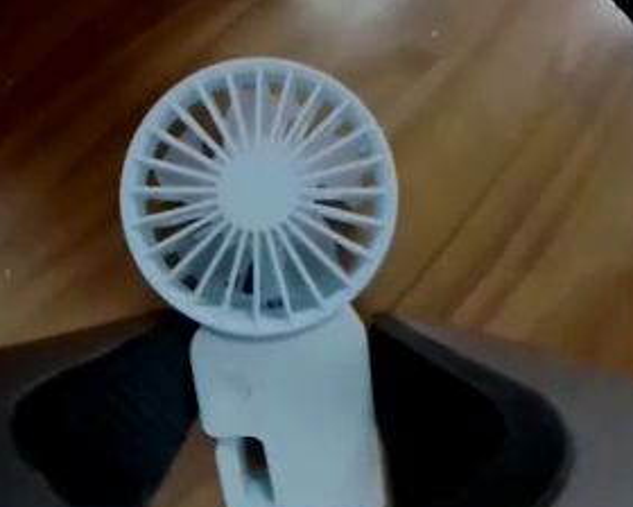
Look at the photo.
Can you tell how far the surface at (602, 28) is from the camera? 14.1 centimetres
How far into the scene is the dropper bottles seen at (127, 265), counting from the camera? no dropper bottles visible
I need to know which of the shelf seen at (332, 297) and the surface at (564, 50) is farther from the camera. shelf not found
